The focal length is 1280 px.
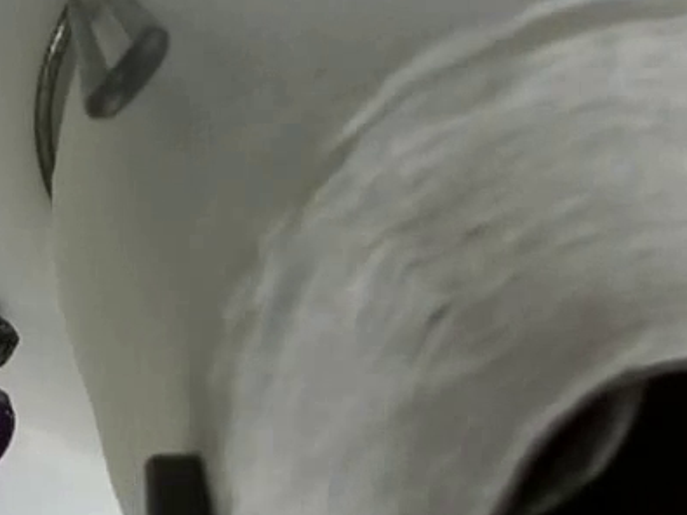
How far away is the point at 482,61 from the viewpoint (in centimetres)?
14.0

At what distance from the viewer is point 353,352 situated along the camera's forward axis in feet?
0.469

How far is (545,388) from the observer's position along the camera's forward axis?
0.149m

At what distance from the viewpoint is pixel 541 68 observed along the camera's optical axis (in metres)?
0.140

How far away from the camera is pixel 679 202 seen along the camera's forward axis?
5.76 inches

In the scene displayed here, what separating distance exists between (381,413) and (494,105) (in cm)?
3.6

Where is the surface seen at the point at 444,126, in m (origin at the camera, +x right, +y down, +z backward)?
(0.010, -0.014, -0.140)

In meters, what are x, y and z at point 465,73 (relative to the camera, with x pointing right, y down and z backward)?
(0.012, -0.019, -0.140)

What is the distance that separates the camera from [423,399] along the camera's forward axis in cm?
14.7

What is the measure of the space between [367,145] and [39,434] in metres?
0.318

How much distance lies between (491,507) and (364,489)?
1.6cm

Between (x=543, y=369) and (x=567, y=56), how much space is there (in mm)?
34

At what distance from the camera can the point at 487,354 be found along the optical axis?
0.147 meters

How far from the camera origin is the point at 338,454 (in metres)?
0.145

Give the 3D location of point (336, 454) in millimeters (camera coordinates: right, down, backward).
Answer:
(-1, 22, -145)

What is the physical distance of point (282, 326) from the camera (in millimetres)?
140
